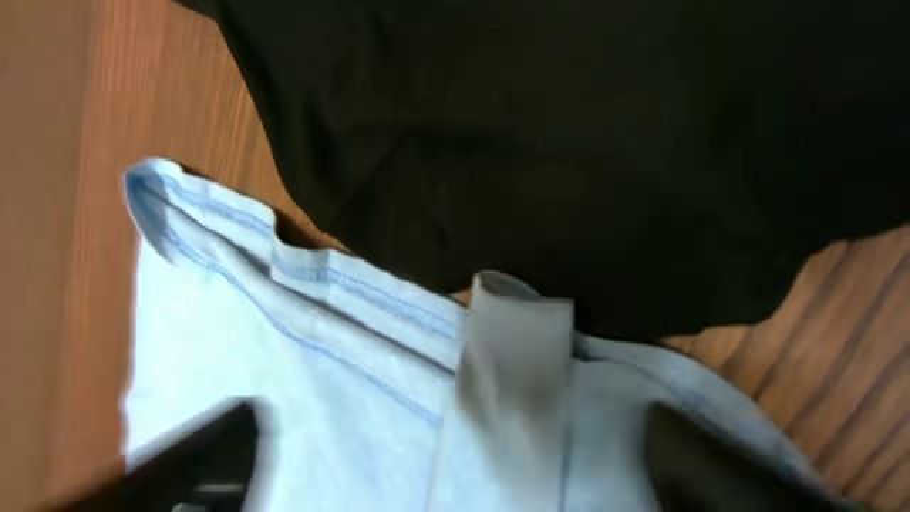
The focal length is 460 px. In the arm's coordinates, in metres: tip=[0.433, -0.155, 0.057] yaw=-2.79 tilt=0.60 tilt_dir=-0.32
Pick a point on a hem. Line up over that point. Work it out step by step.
Hem: pixel (329, 286)
Spot straight below the gripper: (536, 355)
Offset right in the picture ≈ -0.093 m
Offset up in the picture ≈ 0.014 m
Picture right, in the arm's axes = (cos(yaw), sin(yaw)) = (cos(-2.79), sin(-2.79)) = (-0.939, -0.344)
Picture up, in the arm's axes = (-sin(yaw), cos(yaw)) = (0.344, -0.939)
Move = offset right · picture right + offset up · picture up = -0.093 · (-0.939, -0.344) + 0.014 · (0.344, -0.939) = (0.092, 0.019) m
Goal = tip + move = (0.433, -0.155) + (0.092, 0.019) = (0.525, -0.136) m
Length of the move = √(0.092² + 0.019²) = 0.094 m
Lined up to begin with (within 0.02 m)? 0.094 ≥ 0.02, so no
